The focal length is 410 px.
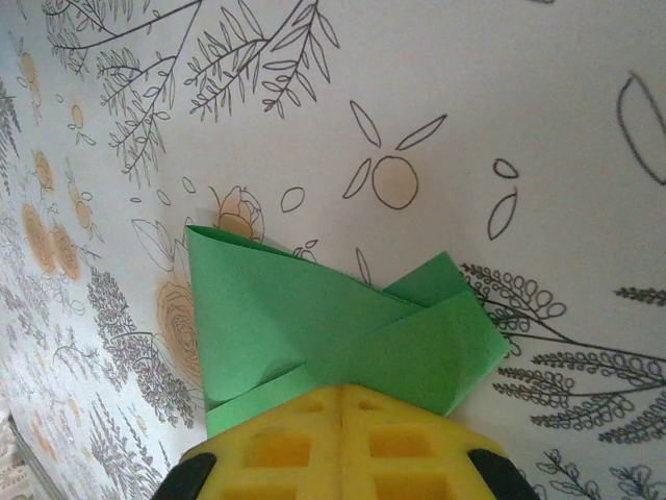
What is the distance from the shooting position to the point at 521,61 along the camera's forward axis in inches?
2.08

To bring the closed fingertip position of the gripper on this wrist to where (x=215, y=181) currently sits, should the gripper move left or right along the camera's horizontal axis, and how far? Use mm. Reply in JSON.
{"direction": "left", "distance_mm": 32}

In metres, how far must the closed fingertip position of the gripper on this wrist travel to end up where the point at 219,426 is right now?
0.057

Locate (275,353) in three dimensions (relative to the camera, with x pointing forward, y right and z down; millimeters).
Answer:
(101, -15, 26)

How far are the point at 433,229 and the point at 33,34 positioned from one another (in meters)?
0.170

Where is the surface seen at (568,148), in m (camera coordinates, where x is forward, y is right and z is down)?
(0.052, 0.030, -0.013)

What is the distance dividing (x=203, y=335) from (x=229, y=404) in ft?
0.077

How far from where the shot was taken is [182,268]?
0.414 feet

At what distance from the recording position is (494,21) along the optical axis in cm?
5.4

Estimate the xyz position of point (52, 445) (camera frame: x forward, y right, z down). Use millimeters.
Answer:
(389, -275, 189)

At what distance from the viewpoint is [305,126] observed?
79mm

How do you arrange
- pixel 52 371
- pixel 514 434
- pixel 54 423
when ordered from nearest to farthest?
pixel 514 434
pixel 52 371
pixel 54 423

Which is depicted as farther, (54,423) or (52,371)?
(54,423)

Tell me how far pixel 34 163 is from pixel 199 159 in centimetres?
13.8

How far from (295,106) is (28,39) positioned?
141 millimetres

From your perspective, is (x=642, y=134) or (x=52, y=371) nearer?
(x=642, y=134)

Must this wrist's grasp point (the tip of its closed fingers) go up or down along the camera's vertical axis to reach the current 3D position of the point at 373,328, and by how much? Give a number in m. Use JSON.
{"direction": "up", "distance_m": 0.020}

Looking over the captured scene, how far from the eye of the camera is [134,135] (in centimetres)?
12.3

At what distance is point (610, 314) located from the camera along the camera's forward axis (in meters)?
0.054

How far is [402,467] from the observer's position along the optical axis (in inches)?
2.31

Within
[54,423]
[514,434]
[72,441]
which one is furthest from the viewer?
[54,423]

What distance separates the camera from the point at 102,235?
0.526 ft

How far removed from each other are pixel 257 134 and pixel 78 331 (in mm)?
196

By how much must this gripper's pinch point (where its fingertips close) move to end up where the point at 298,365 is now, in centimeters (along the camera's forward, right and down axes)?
(0.4, -1.0, -0.8)

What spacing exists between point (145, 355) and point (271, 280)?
103 mm

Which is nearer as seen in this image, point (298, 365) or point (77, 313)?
point (298, 365)

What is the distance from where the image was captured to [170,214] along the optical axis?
4.80 inches
